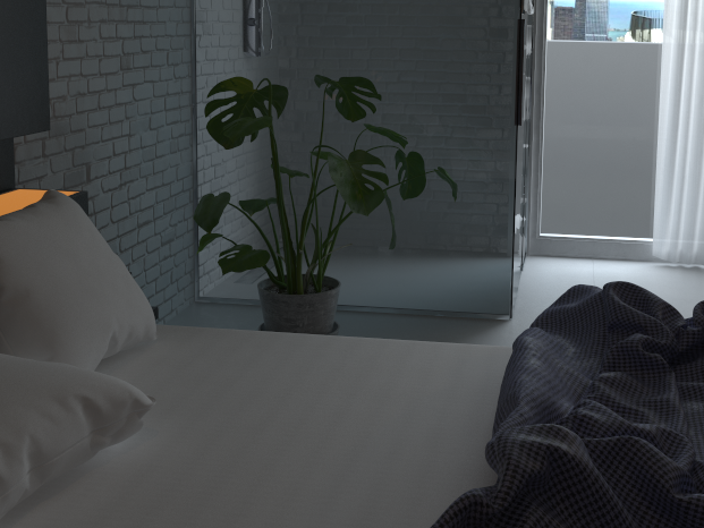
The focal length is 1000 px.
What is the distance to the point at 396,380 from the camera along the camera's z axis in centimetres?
235

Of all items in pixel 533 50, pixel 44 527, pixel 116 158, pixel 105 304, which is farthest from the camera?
pixel 533 50

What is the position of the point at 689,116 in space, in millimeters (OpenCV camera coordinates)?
(1733, -752, 4973)

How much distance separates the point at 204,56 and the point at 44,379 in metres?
2.64

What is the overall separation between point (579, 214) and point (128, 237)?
8.37 feet

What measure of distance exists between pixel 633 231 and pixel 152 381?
11.7ft

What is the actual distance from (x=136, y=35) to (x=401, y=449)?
2.33 m

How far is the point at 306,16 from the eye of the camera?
4157 millimetres

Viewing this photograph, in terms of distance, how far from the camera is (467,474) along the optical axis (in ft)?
6.18

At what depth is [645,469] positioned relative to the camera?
5.08ft

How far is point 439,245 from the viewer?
4.26 m

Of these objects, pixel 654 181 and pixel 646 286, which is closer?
pixel 646 286

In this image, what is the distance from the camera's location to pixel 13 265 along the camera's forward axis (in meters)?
2.19

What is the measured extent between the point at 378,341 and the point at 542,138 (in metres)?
2.91

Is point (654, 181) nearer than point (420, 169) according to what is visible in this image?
No

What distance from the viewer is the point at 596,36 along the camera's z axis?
16.7ft

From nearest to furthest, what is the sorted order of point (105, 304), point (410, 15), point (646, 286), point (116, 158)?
point (105, 304) < point (116, 158) < point (410, 15) < point (646, 286)

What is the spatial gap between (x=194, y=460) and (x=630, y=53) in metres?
3.86

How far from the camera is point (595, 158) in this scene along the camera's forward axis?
5.25m

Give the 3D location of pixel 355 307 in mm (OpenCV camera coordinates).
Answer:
(18, 186, 4410)

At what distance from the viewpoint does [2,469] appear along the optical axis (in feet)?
5.53

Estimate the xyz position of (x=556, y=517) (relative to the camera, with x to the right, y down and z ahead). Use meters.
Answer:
(0.28, 0.35, 1.40)
